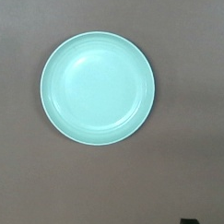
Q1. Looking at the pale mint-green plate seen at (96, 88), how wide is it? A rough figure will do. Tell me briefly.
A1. Probably around 201 millimeters.

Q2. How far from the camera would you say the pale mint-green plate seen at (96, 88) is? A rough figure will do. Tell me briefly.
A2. 641 millimeters or so.

